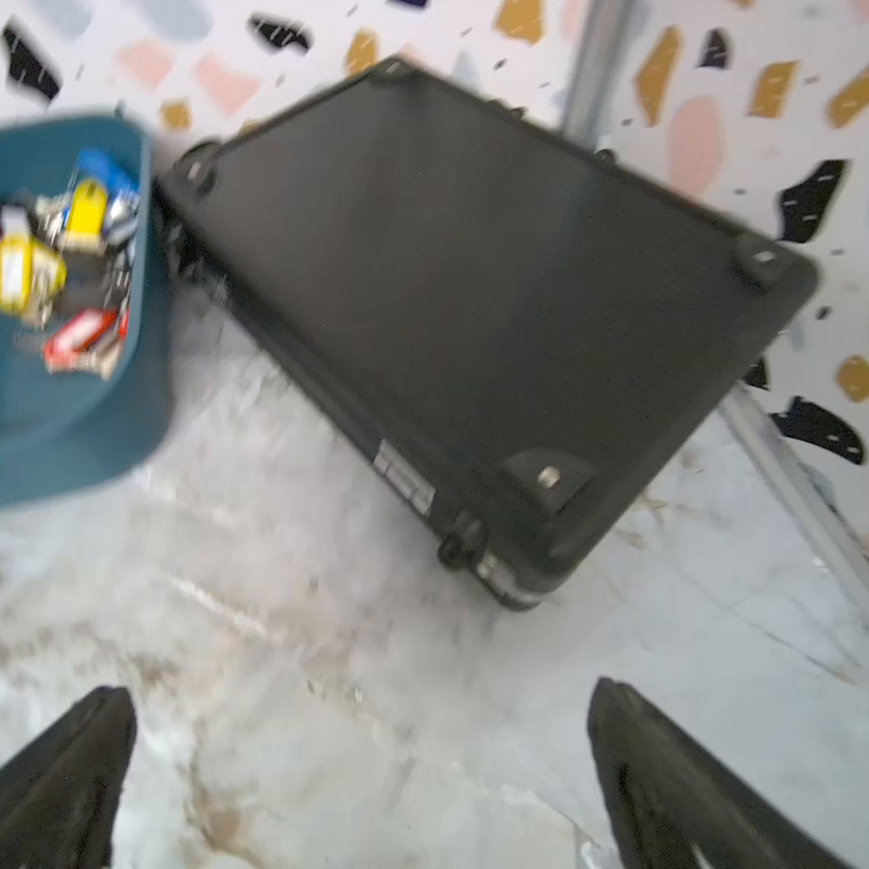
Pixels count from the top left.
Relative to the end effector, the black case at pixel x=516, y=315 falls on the right.
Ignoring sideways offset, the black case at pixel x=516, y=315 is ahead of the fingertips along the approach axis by 0.149 meters.
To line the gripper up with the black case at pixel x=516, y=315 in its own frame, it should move 0.064 meters to the right and 0.036 meters up.
